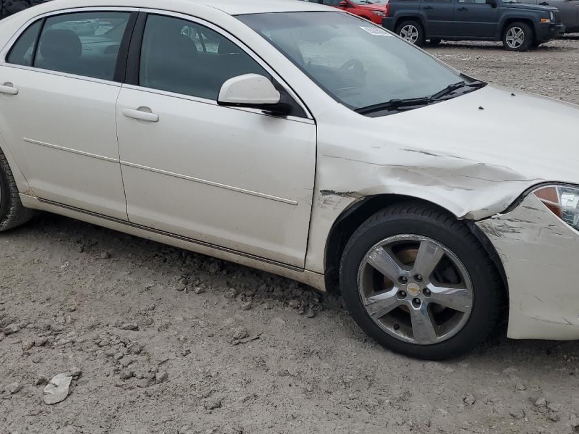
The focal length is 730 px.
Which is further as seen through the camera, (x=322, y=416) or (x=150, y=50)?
(x=150, y=50)

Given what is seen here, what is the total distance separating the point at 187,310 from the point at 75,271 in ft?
2.98

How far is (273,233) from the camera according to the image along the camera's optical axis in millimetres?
3534

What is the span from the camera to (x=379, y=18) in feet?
64.3

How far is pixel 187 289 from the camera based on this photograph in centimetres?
412

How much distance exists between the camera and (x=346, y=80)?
3644 millimetres

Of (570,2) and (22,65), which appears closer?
(22,65)

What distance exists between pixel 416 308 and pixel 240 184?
103 centimetres

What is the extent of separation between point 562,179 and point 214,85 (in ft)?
5.77

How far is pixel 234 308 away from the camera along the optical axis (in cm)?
389

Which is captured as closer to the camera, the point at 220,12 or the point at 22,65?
the point at 220,12

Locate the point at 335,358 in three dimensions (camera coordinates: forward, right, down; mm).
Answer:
(3386, 216, 657)

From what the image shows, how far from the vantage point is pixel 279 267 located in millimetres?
3617

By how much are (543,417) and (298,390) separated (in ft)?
3.31

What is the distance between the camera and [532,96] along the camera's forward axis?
4.11m

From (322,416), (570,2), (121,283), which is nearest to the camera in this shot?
(322,416)

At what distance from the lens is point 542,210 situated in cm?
284

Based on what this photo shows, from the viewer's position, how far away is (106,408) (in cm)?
304

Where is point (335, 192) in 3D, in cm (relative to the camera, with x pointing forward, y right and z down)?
(329, 21, -11)

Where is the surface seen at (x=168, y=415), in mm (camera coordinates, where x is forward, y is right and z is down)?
(2983, -492, 810)

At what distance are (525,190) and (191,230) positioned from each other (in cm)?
174

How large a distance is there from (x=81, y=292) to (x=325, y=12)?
2.16 meters

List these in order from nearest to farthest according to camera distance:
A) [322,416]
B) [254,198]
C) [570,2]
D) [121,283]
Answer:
1. [322,416]
2. [254,198]
3. [121,283]
4. [570,2]
